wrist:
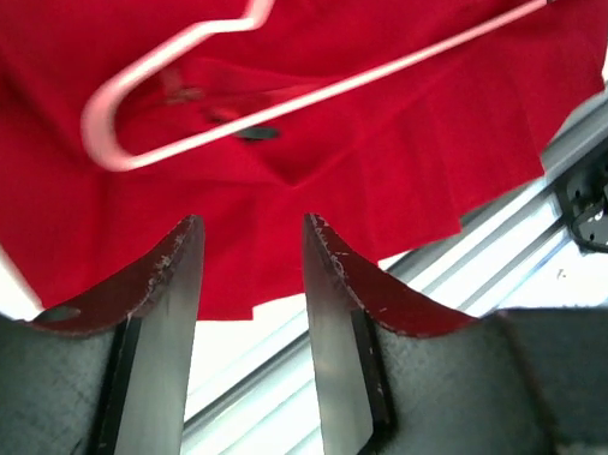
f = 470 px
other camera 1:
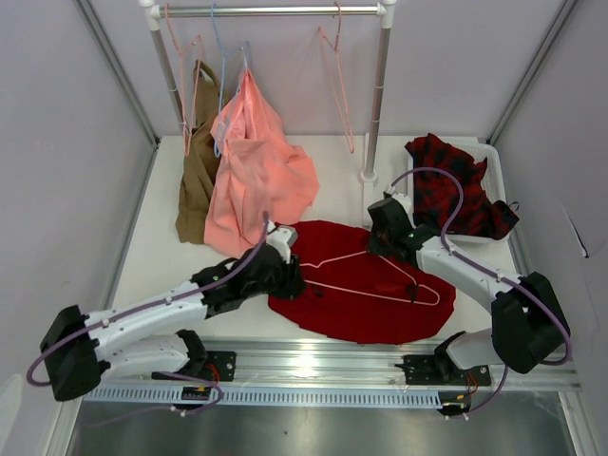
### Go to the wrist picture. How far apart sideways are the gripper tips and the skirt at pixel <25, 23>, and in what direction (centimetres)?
Left: 9.4 cm.

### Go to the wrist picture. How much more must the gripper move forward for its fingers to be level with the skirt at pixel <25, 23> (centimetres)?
9.0 cm.

